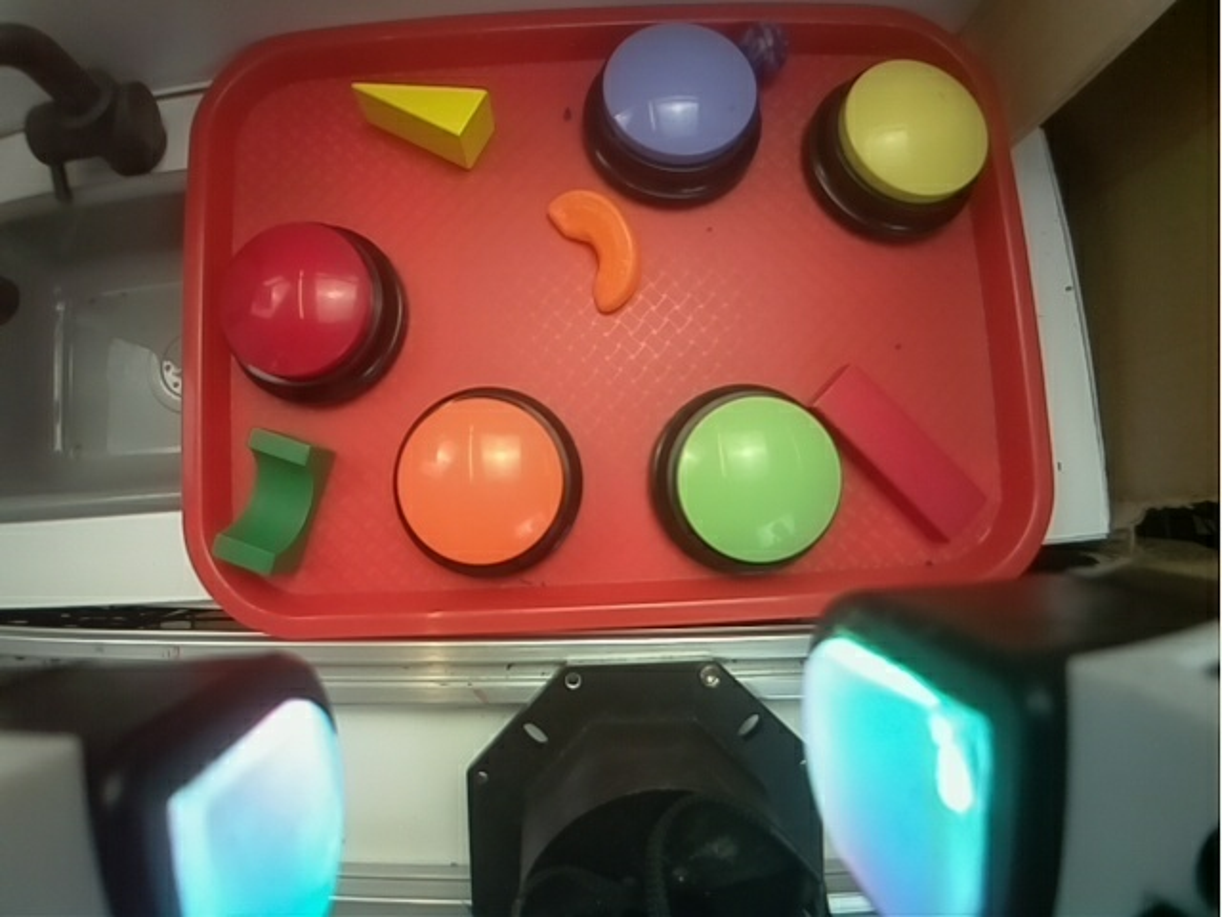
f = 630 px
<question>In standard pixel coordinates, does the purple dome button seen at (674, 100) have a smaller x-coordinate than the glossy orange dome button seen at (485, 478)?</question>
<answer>no</answer>
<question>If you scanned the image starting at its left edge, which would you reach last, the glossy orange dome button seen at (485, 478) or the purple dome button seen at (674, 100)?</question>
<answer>the purple dome button</answer>
